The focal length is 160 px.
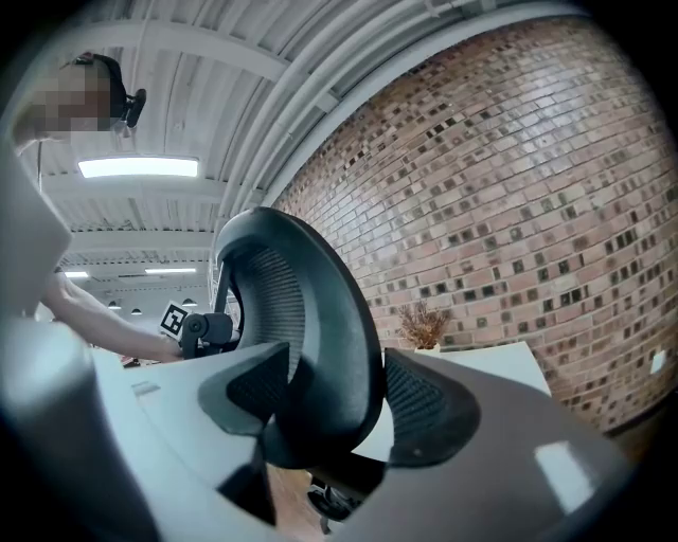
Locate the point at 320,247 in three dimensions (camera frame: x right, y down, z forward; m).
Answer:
(-0.011, -0.012, 0.093)

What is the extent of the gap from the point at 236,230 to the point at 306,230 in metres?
0.071

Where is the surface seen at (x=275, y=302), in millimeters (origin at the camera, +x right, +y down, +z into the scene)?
(-50, 27, 121)

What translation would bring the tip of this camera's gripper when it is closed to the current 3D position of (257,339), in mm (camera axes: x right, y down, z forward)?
(-67, 12, 23)

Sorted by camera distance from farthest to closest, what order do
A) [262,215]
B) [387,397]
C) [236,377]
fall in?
[262,215]
[387,397]
[236,377]

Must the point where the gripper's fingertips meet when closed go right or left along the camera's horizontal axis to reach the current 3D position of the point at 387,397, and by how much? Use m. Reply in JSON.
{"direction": "right", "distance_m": 0.033}

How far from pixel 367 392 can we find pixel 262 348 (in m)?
0.058

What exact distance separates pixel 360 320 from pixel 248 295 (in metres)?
0.112

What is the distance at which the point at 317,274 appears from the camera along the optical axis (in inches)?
3.62

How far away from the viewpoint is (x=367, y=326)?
0.079 meters

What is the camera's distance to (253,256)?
0.409 ft

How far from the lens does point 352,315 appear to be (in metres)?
0.080

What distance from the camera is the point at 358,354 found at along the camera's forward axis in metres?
0.076

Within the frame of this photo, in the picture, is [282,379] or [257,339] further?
[257,339]

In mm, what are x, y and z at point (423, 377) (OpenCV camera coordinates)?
(33, 43, 51)

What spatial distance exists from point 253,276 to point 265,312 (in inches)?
1.29

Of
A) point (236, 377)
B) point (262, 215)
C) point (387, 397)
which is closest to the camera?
point (236, 377)

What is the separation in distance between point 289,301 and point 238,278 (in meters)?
0.066

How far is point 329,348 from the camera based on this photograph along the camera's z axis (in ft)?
0.274

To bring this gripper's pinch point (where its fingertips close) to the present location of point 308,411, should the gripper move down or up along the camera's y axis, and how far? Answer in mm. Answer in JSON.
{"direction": "down", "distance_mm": 34}

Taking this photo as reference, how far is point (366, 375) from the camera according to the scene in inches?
2.83

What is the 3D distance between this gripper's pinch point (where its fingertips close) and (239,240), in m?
0.108

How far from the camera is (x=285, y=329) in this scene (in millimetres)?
117

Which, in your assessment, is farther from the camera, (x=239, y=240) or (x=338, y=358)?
(x=239, y=240)

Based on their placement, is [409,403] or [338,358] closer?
[409,403]

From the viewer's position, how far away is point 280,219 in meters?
0.103

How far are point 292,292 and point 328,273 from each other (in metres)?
0.040
